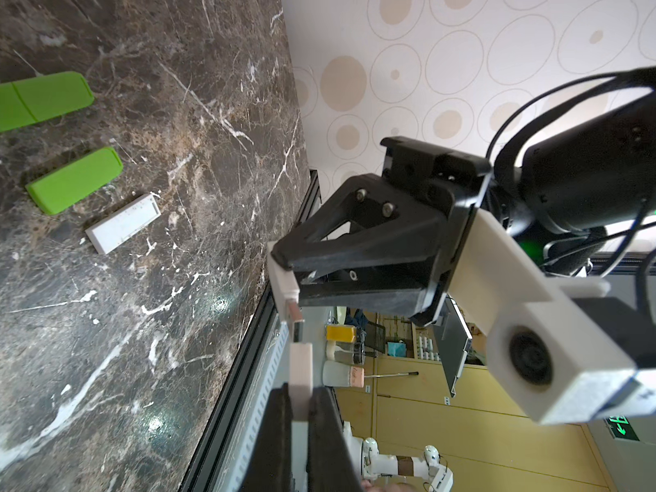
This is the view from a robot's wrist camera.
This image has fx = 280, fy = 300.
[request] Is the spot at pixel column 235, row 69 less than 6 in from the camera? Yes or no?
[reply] no
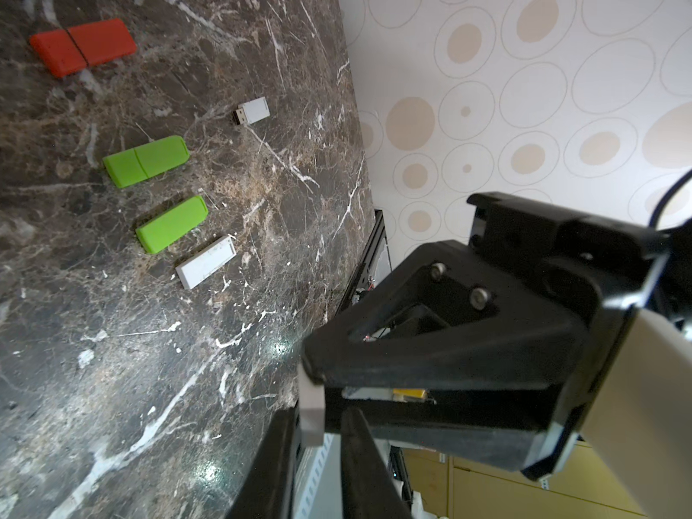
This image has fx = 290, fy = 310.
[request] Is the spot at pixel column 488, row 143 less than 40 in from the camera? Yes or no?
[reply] yes
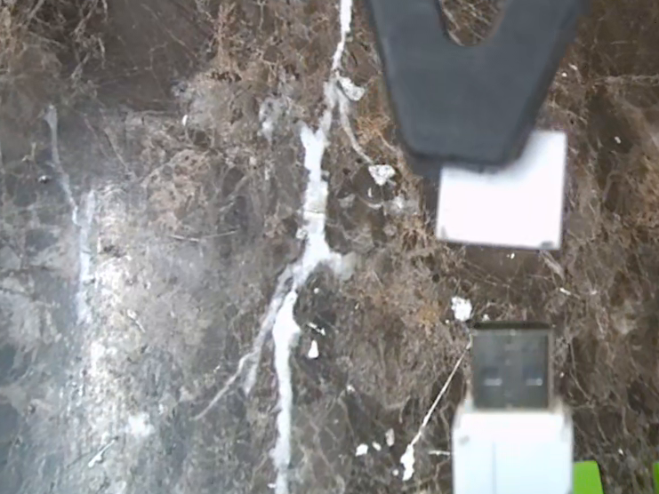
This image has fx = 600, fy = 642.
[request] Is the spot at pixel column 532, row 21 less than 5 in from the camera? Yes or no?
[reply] yes
